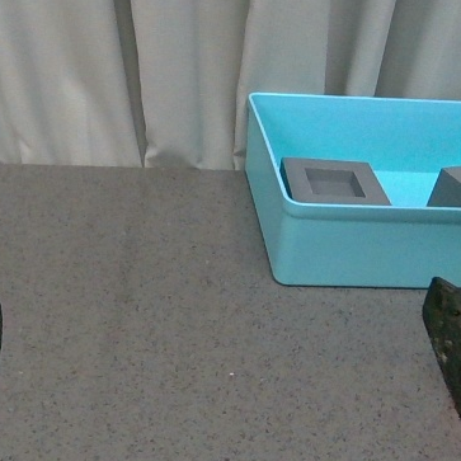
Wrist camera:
fingertip distance (the box at (405, 243)): 0.408 m
